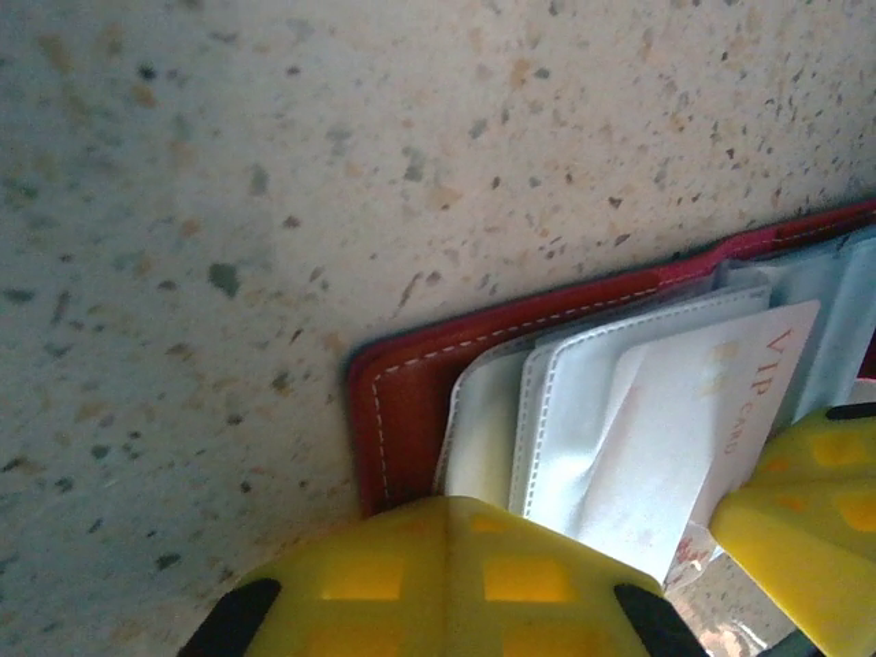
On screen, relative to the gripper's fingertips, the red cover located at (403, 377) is higher.
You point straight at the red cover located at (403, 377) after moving 1 centimetre to the left and 3 centimetres up.
